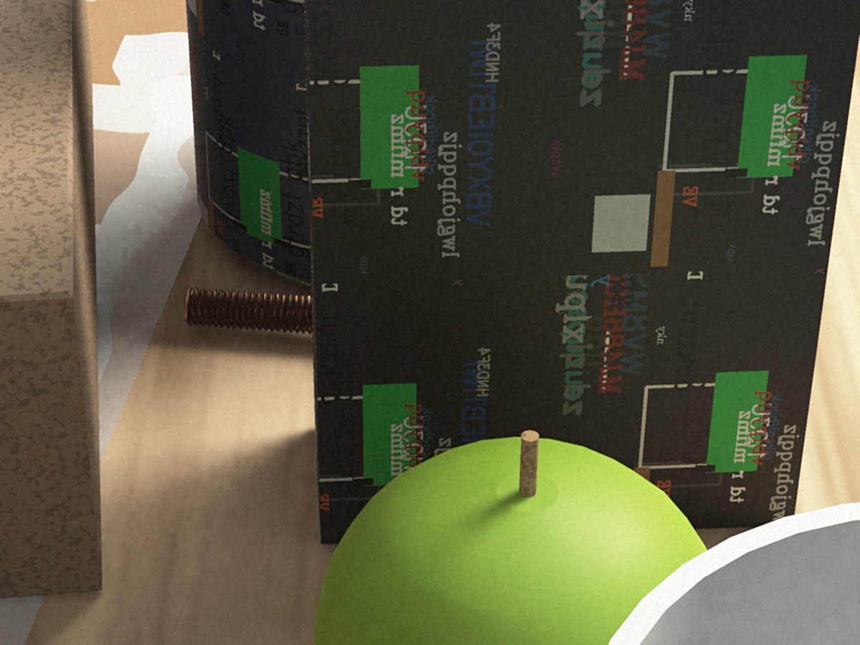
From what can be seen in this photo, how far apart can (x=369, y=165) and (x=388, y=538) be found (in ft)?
0.213

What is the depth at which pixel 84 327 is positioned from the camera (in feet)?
1.247

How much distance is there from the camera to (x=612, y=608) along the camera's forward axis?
0.300 metres

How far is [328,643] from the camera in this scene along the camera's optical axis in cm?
31.5

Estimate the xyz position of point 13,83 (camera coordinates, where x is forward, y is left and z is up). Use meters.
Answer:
(0.399, 0.076, 0.044)

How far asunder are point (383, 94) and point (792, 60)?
6.4 cm

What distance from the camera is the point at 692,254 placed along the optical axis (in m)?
0.359

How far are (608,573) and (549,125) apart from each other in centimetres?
7.7

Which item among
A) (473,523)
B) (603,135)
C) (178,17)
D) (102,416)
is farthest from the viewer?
(178,17)

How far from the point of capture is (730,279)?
0.362m

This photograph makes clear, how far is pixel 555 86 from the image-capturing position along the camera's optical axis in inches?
13.34

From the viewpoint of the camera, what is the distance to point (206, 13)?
0.431 meters

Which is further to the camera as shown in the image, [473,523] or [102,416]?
[102,416]

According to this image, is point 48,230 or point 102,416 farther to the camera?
point 102,416

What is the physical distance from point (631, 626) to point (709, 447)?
145 mm

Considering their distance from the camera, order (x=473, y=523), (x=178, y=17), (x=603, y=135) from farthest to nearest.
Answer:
(x=178, y=17), (x=603, y=135), (x=473, y=523)

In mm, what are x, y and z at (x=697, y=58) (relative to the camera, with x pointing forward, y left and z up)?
(338, -42, 41)

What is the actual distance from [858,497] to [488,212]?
0.100 metres

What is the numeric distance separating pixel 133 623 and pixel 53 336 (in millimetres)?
56

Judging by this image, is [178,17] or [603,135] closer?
[603,135]

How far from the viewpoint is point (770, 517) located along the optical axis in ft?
1.286

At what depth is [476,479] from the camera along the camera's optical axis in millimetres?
314

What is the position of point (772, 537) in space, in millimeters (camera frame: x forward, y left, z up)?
(252, -40, -25)
